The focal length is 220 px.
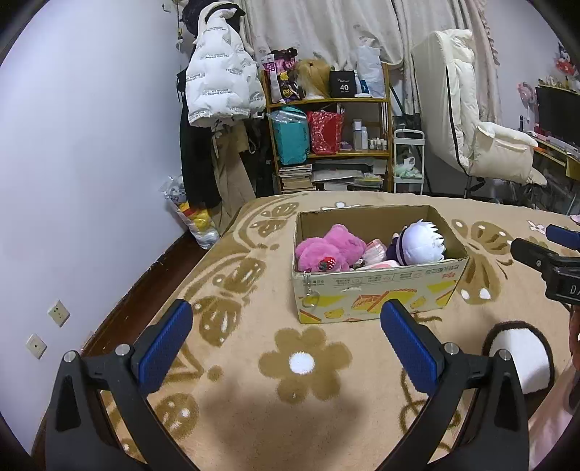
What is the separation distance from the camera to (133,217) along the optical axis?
3.131 feet

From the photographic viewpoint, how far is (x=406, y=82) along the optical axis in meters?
0.992

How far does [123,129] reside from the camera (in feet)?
2.631

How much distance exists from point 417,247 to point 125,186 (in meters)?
1.190

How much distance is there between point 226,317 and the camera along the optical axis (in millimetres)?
343

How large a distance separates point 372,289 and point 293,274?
102mm

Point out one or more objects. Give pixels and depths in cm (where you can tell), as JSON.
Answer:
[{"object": "cluttered shelf", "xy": [330, 127], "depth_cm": 112.0}, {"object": "cardboard box", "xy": [377, 294], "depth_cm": 26.5}, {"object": "pink plush bear", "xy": [326, 248], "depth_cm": 26.4}, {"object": "lilac wall", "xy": [91, 145]}, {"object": "white-haired plush doll", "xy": [417, 243], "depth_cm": 24.6}, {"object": "small white cart", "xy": [408, 163], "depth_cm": 112.9}]

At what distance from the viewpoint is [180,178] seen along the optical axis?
3.776 feet

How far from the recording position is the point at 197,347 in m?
0.297

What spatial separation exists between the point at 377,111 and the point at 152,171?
141.2cm

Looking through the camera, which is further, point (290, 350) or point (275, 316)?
point (275, 316)

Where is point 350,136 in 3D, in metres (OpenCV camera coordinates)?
(0.396, -0.625, 1.265)

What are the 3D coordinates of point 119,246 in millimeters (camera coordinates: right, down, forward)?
(-828, 50, 877)

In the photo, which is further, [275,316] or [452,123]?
[452,123]

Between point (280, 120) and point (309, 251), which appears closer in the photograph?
point (309, 251)

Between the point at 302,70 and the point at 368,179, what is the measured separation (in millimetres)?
761

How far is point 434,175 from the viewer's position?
52.15 inches

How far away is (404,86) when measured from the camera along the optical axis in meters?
1.038
